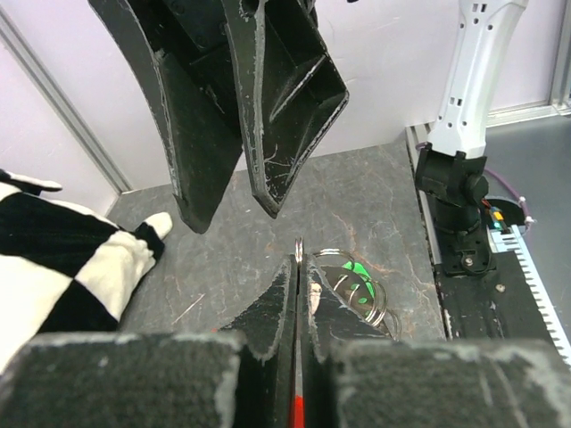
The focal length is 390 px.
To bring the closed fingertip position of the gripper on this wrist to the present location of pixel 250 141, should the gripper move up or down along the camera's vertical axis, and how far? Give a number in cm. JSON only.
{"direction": "up", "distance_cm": 4.7}

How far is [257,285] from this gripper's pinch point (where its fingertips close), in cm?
49.5

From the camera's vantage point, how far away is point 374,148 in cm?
81.4

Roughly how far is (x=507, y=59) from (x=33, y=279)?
865mm

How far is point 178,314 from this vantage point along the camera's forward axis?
63.7 centimetres

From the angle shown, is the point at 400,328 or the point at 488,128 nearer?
the point at 400,328

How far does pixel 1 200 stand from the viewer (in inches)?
23.74

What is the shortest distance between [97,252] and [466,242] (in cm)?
56.0

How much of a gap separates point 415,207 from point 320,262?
191mm

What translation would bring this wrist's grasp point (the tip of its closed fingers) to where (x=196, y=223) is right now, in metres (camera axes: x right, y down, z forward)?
(-0.044, -0.015, 0.021)

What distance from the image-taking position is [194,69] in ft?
0.637

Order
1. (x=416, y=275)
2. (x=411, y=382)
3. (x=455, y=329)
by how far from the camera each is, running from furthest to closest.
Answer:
(x=416, y=275), (x=455, y=329), (x=411, y=382)

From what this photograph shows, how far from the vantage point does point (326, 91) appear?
7.49 inches

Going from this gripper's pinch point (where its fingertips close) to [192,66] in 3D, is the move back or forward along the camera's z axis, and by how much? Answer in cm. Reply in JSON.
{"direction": "forward", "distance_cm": 4.4}

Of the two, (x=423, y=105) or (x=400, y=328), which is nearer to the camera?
(x=400, y=328)

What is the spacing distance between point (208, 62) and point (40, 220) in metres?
0.527

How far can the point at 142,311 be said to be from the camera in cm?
66.4

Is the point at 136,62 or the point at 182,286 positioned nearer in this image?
the point at 136,62

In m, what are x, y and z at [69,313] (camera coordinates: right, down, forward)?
(-0.302, 0.139, 0.550)

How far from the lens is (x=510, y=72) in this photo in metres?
0.719

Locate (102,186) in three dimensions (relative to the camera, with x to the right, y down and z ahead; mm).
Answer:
(-452, -67, 973)

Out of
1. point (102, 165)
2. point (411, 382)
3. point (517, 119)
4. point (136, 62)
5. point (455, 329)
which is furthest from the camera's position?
point (102, 165)

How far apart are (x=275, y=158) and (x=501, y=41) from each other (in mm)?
397

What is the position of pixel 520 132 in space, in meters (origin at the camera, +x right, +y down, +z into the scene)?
(0.449, -0.156, 0.710)

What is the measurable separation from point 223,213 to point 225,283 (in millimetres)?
190

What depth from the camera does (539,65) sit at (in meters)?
0.704

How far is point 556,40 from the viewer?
0.672 metres
